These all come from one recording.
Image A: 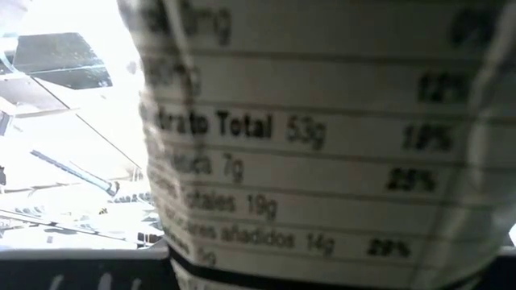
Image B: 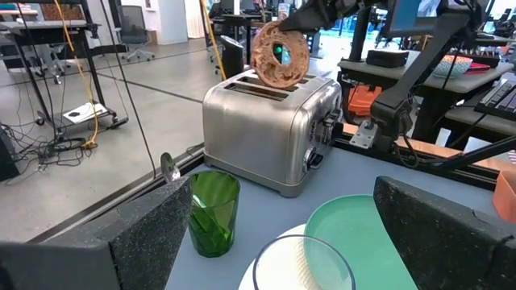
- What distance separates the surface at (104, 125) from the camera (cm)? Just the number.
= 295.9
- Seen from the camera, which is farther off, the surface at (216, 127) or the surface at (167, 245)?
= surface at (216, 127)
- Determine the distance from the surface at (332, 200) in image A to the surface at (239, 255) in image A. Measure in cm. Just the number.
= 2.0
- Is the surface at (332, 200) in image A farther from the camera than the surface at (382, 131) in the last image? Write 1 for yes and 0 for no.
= 0
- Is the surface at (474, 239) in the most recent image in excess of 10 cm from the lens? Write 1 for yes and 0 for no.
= 0
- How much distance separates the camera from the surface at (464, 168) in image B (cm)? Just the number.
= 65.9
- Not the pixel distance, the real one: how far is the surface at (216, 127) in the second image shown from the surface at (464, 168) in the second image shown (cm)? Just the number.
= 63.1
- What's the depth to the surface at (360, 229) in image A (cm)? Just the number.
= 4.6
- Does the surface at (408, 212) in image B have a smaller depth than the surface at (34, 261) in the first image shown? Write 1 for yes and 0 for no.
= 0
